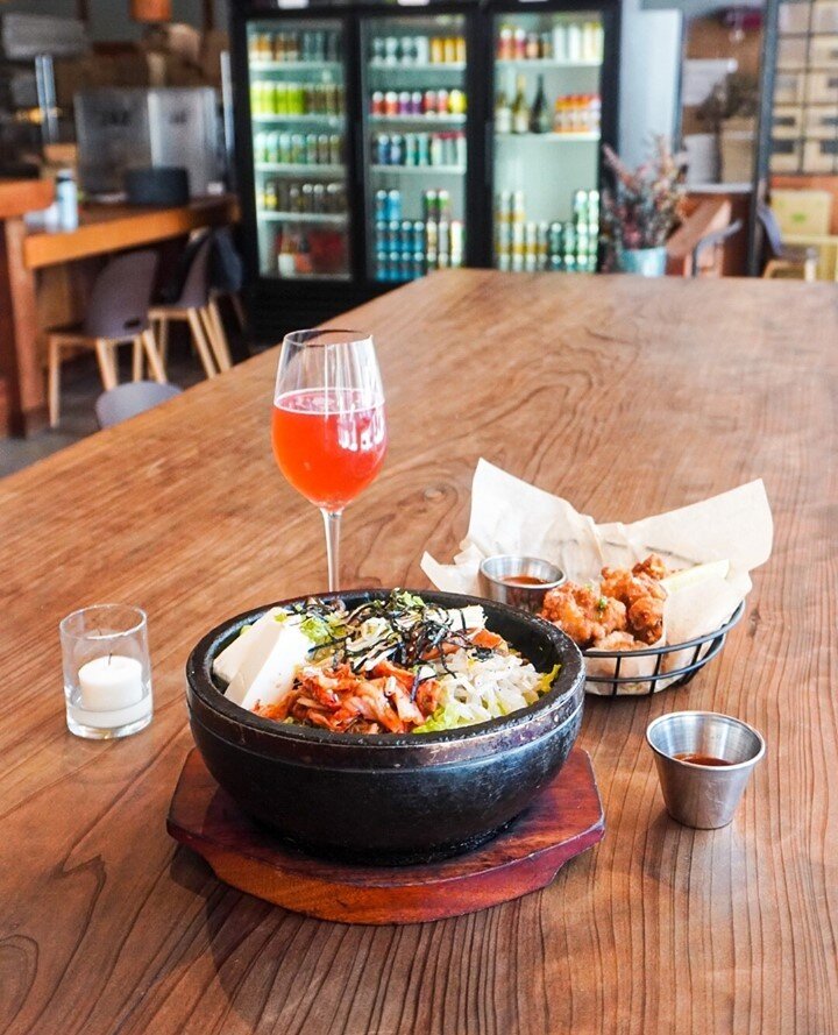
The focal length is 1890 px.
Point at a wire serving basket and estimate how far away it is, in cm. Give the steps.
Pixel: (658, 664)
Opposite edges: (586, 688), (744, 612)
Span in pixels = sqrt((744 - 586)^2 + (688 - 612)^2) = 175 px
Actual span: about 9.7 cm
Depth = focal length * actual span / span in pixels = 1890 * 9.7 / 175 = 104.8 cm
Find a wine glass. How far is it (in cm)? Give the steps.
Pixel: (329, 422)
Opposite edges: (327, 328), (334, 589)
Span in pixels = sqrt((334 - 327)^2 + (589 - 328)^2) = 261 px
Actual span: about 14.9 cm
Depth = focal length * actual span / span in pixels = 1890 * 14.9 / 261 = 107.9 cm
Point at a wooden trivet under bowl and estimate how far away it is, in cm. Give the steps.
Pixel: (390, 884)
Opposite edges: (180, 842), (599, 838)
Span in pixels = sqrt((599 - 180)^2 + (842 - 838)^2) = 419 px
Actual span: about 19.7 cm
Depth = focal length * actual span / span in pixels = 1890 * 19.7 / 419 = 88.9 cm
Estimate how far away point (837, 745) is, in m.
1.012
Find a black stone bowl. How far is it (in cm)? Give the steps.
Pixel: (389, 767)
Opposite edges: (211, 771), (574, 739)
Span in pixels = sqrt((574 - 211)^2 + (771 - 739)^2) = 364 px
Actual span: about 16.6 cm
Depth = focal length * actual span / span in pixels = 1890 * 16.6 / 364 = 86.2 cm
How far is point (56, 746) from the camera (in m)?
1.016
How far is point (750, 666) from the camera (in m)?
1.104
